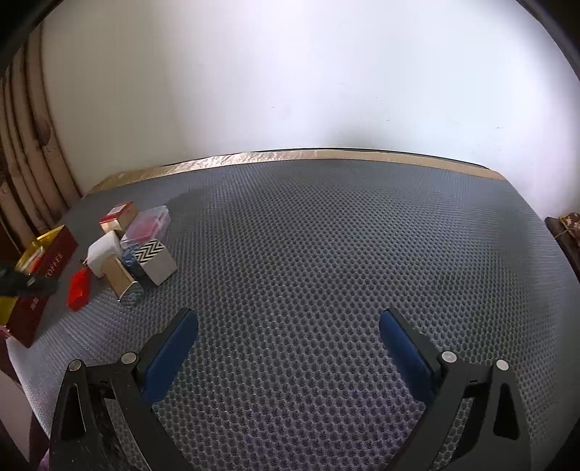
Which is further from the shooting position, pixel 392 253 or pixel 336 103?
pixel 336 103

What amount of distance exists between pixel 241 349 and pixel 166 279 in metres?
0.115

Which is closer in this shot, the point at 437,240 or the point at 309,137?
the point at 437,240

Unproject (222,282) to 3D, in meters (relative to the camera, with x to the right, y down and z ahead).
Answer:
(-0.056, 0.033, 0.191)

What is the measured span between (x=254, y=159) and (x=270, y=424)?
422 millimetres

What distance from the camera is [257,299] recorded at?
0.572 feet

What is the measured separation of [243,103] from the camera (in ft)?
1.282

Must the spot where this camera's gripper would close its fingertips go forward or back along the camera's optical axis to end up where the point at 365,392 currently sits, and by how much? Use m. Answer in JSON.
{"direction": "back", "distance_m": 0.023}

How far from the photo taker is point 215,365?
13.1 cm

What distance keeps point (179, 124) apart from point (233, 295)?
0.471 m

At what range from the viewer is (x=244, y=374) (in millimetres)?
125

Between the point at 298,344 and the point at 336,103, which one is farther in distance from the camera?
the point at 336,103

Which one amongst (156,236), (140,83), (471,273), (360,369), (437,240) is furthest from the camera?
(140,83)

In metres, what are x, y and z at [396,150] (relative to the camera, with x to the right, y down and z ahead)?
(0.238, -0.204, 0.401)

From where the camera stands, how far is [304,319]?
0.153m

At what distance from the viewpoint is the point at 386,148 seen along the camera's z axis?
1.324 ft

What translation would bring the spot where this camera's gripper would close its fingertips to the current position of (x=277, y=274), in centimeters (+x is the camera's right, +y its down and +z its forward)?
(-0.7, -1.2, 5.9)

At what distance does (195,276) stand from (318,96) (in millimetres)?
391

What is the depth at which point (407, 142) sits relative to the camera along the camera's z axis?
1.252 ft

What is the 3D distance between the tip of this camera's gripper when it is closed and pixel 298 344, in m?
0.032

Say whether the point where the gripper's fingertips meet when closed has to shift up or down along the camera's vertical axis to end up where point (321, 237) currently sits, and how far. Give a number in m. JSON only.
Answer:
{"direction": "up", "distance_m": 0.045}

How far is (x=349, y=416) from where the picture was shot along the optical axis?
96 millimetres

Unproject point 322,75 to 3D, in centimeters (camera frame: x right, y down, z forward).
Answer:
(7.0, -32.5, 32.8)

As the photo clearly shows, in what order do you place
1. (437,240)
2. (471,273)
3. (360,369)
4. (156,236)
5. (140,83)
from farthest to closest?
(140,83) → (156,236) → (437,240) → (471,273) → (360,369)

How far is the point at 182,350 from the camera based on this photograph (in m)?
0.082

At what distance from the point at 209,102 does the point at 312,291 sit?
1.497 ft

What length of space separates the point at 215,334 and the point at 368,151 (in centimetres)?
40.0
